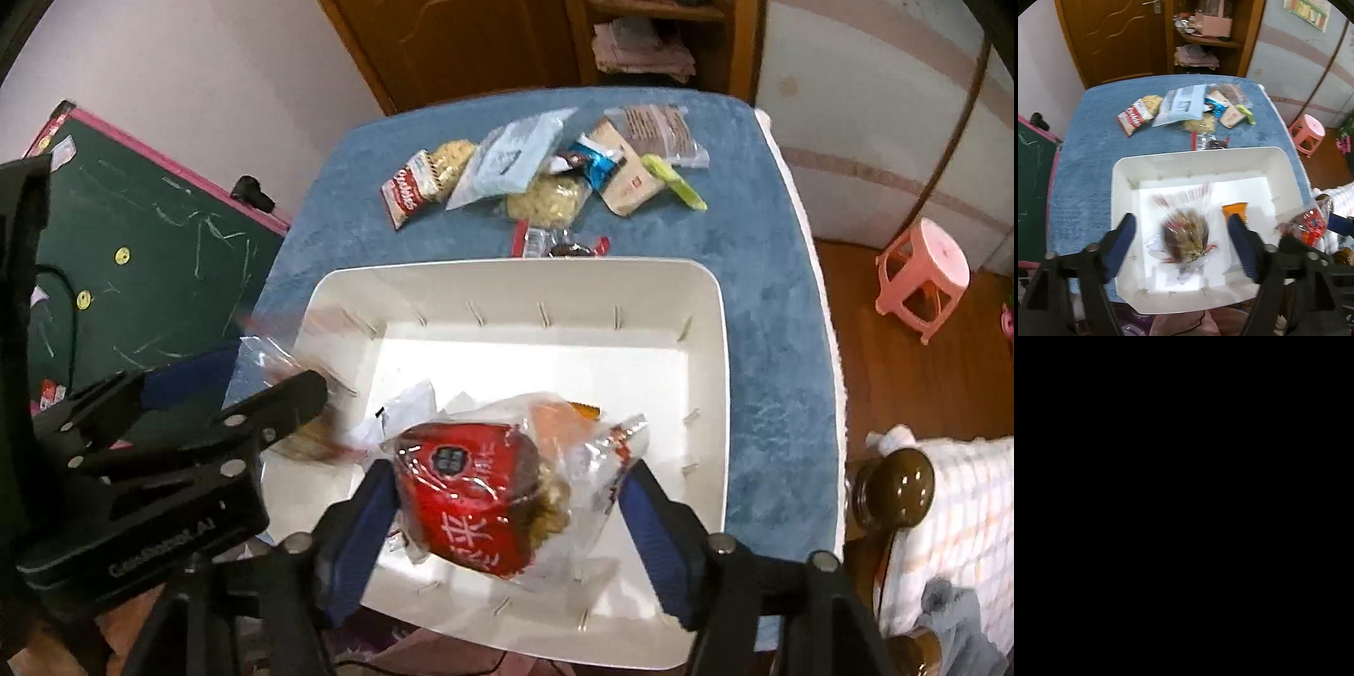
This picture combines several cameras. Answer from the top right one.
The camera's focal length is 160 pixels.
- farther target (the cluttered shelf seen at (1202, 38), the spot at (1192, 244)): the cluttered shelf seen at (1202, 38)
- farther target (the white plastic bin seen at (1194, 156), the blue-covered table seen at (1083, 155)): the blue-covered table
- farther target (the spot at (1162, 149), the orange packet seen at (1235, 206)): the spot at (1162, 149)
